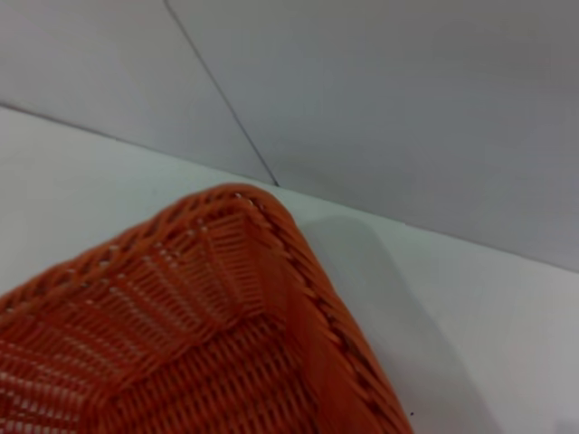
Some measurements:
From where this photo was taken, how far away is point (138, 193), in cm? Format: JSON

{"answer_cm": 46.4}

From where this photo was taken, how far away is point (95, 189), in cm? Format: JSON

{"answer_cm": 47.9}

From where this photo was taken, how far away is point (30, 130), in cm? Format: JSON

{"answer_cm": 55.0}

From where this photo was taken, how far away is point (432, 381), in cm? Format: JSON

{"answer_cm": 33.7}

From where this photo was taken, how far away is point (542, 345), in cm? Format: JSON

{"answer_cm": 33.2}

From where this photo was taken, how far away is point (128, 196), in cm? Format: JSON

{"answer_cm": 46.4}

